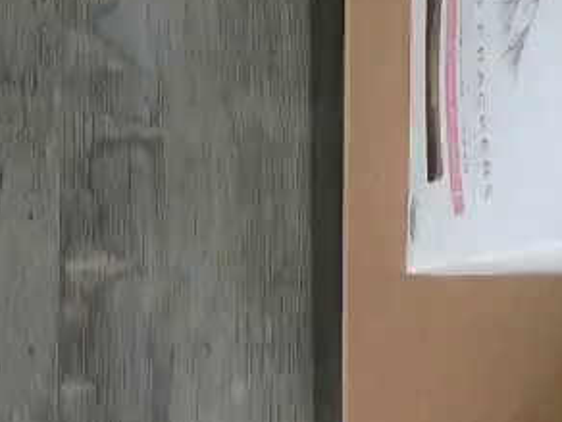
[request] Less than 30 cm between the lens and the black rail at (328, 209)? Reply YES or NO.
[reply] NO
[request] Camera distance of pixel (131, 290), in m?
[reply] I'd say 0.424 m.
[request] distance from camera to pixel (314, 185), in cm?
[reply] It's roughly 43.3 cm from the lens.
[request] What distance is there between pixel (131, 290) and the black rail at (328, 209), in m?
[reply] Around 0.079 m, point to point.
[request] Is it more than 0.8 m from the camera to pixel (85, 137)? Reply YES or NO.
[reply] NO
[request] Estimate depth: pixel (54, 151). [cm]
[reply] It's about 42.5 cm away.
